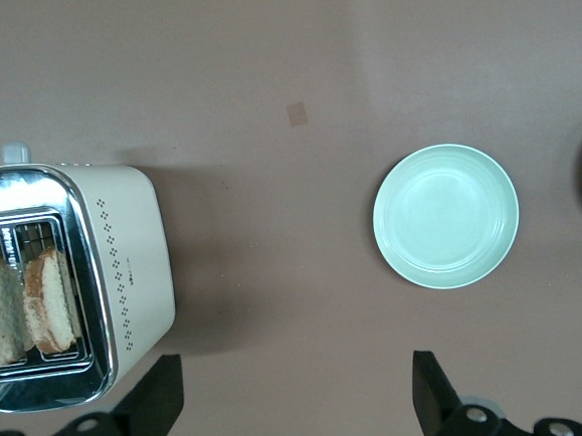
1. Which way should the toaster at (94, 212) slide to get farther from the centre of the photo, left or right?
Left
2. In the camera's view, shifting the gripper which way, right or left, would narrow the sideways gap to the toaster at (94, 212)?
Left
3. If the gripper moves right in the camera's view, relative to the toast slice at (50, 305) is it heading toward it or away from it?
Away from it
